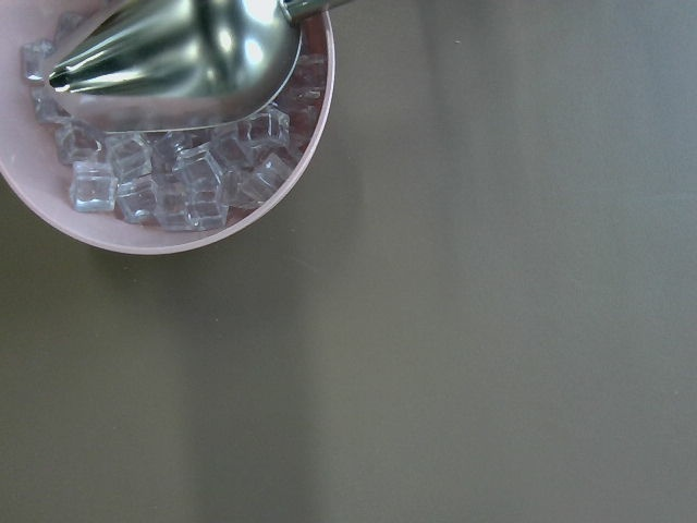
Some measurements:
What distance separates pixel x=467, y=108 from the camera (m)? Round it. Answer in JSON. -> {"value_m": 0.35}
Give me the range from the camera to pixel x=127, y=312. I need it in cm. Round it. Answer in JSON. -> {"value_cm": 37}
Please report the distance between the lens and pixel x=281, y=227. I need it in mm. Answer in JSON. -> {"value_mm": 362}
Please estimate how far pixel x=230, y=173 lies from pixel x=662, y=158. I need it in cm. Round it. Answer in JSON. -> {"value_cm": 29}
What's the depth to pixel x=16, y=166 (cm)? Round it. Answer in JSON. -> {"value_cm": 29}
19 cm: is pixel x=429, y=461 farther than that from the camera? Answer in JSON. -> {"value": true}
